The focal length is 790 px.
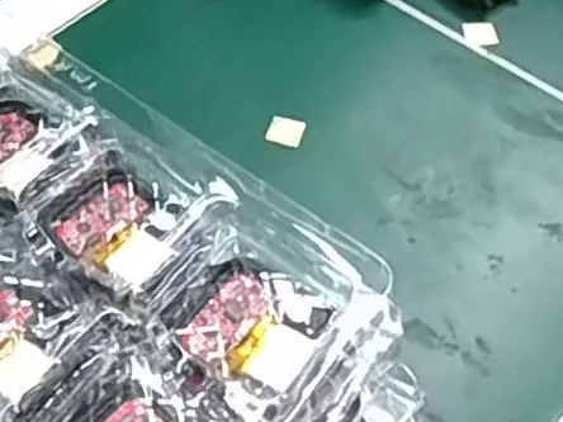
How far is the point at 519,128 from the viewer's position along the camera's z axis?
1.254 ft

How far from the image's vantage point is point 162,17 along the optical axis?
417mm

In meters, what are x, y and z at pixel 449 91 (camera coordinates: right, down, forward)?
(0.079, -0.057, 0.394)

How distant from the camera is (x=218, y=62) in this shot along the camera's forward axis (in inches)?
15.65

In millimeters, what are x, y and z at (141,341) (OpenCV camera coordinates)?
(-41, 38, 226)

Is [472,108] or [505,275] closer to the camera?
[505,275]

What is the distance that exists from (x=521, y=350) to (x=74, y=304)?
0.179 meters

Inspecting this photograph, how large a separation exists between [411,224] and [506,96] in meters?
0.089

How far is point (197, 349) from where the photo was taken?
0.228 meters

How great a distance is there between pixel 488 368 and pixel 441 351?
0.058 feet

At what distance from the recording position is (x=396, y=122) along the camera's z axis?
0.385m

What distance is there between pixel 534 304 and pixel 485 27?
0.156 metres

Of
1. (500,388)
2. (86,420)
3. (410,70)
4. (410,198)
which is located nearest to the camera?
(86,420)

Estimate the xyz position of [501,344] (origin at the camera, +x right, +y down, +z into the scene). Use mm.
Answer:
(84, 52, 320)

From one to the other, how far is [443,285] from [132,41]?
20.1 centimetres

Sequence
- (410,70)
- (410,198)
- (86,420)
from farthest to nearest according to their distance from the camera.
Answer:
(410,70) → (410,198) → (86,420)

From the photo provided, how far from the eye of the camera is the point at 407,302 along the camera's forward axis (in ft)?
1.078

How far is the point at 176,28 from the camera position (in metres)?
0.411

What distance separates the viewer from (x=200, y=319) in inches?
9.13

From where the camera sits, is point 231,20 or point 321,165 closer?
point 321,165

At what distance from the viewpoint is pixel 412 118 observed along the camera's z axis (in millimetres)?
388

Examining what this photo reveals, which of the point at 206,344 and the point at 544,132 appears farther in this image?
the point at 544,132
